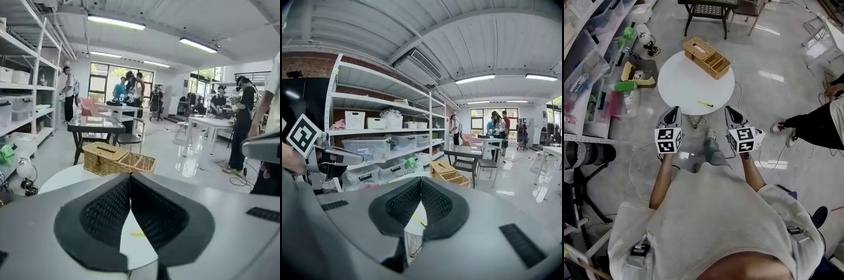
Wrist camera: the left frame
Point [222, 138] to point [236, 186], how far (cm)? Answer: roughly 269.1 centimetres
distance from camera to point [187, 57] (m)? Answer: roughly 4.385 metres
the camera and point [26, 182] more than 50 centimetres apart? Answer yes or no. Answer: yes
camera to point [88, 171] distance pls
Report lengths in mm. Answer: roughly 568 millimetres
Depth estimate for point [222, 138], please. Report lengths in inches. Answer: roughly 154.5 inches
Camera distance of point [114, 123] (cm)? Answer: roughly 154.5 centimetres
